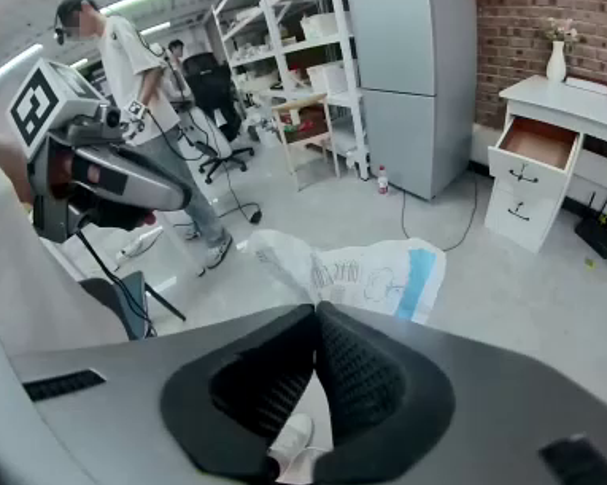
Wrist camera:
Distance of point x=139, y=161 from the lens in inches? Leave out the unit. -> 8.7
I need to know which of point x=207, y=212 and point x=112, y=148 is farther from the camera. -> point x=207, y=212
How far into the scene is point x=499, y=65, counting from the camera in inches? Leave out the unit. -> 38.1
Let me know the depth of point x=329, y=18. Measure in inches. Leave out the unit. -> 46.6
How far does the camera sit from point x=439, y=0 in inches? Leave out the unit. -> 25.6
